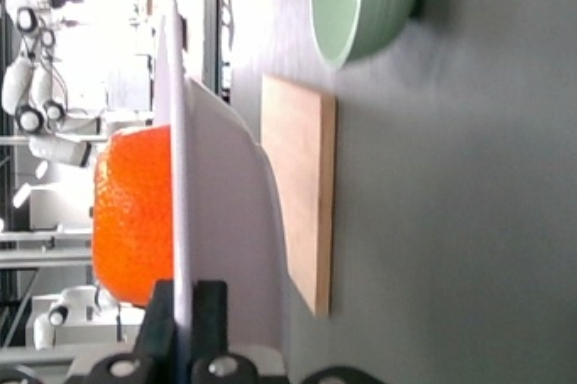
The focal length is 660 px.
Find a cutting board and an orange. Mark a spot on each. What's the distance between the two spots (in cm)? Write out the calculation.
Cutting board: pixel (295, 112), depth ≈ 79.4 cm
Orange: pixel (134, 192), depth ≈ 20.3 cm
Difference across the image ≈ 11.8 cm
Depth difference = 79.4 − 20.3 = 59.1 cm
Distance = √(difference across the image² + depth difference²) = √(11.8² + 59.1²) = 60.3 cm
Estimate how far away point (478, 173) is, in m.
0.399
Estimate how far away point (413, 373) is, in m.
0.487
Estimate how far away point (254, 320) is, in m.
0.169
